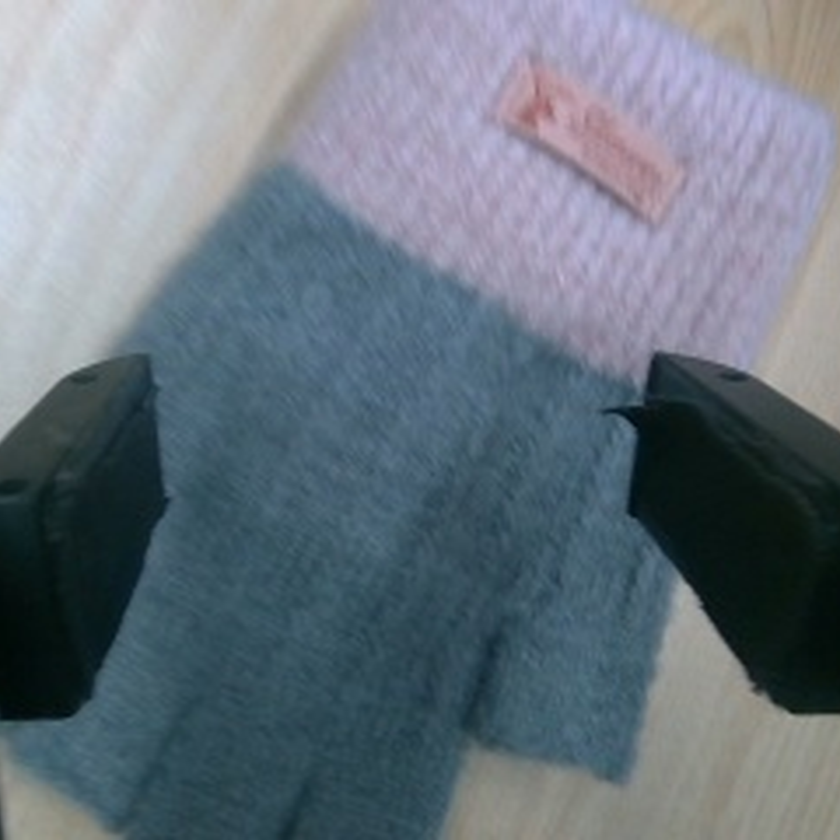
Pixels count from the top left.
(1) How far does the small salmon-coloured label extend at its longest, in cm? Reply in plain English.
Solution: The span of the small salmon-coloured label along its longest direction is 4.0 centimetres.
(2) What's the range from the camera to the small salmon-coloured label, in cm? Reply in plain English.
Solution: The camera sees the small salmon-coloured label at a depth of 15.5 centimetres.
